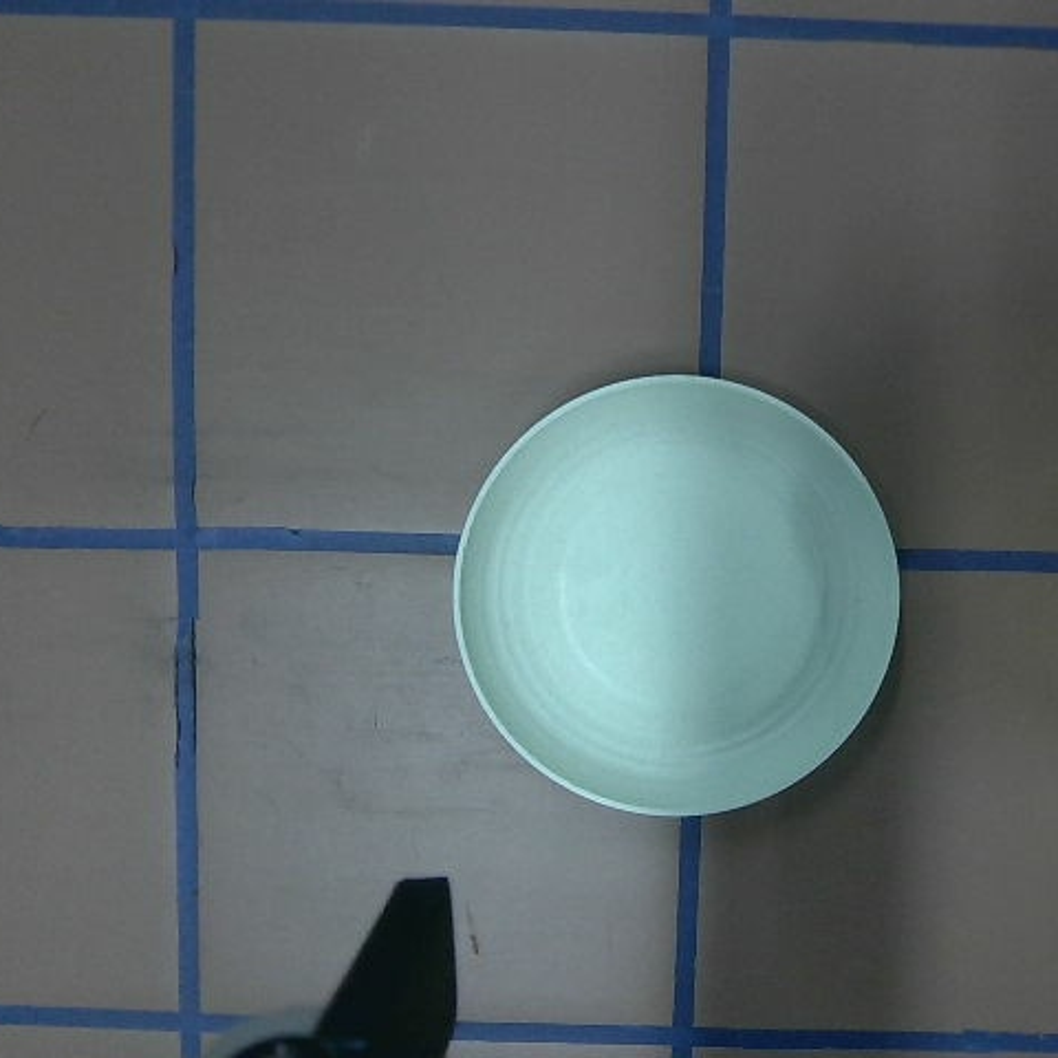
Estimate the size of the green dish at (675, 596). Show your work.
Real size ≈ 20.1 cm
Edge pixels: (455, 595), (898, 595)
Apparent size = 898 - 455 = 443 px
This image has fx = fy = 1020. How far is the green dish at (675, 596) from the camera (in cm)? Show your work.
Depth = focal length * real size / apparent size = 1020 * 20.1 / 443 = 46.3 cm
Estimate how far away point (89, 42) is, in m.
0.466
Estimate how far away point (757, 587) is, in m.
0.484
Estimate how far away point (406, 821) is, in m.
0.497
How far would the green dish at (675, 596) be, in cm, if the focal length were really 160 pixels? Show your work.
Depth = focal length * real size / apparent size = 160 * 20.1 / 443 = 7.3 cm
